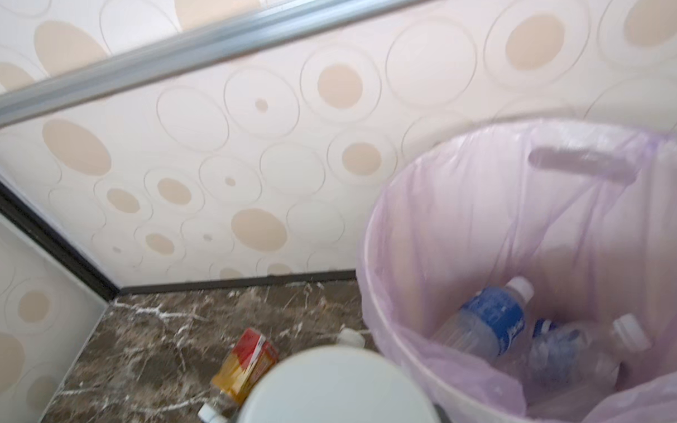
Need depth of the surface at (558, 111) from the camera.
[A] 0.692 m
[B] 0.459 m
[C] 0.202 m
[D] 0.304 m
B
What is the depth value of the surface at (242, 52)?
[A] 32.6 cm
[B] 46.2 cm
B
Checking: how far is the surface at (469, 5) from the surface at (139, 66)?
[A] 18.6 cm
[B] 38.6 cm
B
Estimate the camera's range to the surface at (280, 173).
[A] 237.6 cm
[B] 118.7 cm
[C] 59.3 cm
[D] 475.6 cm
C
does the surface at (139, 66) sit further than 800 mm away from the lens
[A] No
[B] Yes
A
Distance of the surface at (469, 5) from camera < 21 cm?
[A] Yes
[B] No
B
